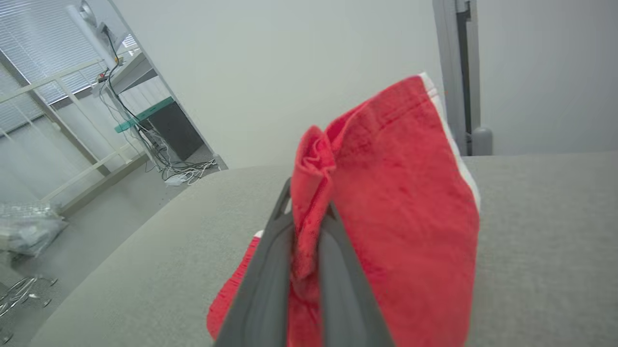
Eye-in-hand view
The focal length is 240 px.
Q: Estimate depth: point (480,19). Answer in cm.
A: Approximately 40.6 centimetres.
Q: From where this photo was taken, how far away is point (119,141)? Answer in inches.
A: Approximately 103.4 inches.
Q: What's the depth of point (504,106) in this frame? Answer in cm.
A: Approximately 47.2 centimetres.
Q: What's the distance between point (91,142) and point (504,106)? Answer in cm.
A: Approximately 333.0 centimetres.
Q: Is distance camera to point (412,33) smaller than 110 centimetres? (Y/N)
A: Y.
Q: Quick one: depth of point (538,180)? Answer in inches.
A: Approximately 9.0 inches.
